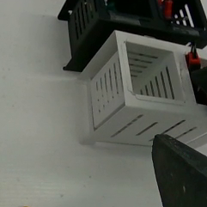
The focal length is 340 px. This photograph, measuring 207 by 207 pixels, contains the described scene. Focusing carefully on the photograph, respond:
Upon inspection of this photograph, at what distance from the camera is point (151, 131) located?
0.452 meters

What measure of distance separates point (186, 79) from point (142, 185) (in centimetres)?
16.5

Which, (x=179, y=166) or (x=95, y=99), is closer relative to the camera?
(x=179, y=166)

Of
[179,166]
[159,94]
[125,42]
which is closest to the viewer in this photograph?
[179,166]

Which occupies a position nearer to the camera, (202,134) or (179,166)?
(179,166)

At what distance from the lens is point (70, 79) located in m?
0.515

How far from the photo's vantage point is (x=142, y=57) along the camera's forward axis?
44.8 centimetres

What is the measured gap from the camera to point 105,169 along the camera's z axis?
1.556 ft

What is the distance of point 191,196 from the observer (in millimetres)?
110

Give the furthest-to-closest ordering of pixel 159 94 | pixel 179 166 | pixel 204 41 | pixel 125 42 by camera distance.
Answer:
pixel 204 41
pixel 159 94
pixel 125 42
pixel 179 166

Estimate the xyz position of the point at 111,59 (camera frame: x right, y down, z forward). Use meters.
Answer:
(0.010, -0.053, 0.414)

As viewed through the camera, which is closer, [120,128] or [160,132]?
[120,128]

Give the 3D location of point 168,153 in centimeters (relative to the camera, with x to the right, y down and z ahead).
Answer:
(2.5, 1.9, 13.2)

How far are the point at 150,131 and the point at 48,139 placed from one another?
0.137 m

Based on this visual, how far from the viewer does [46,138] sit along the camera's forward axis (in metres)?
0.454

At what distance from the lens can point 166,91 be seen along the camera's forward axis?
1.453 ft

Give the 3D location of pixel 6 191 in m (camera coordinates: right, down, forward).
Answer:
(-0.119, 0.107, 0.399)

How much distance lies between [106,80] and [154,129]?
0.094m

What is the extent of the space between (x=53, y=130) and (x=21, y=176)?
8.1 cm

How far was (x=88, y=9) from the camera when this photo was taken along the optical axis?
45.7cm

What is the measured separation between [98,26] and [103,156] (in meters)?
0.180

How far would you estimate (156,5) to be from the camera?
18.72 inches

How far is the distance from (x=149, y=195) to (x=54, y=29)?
29.6 centimetres
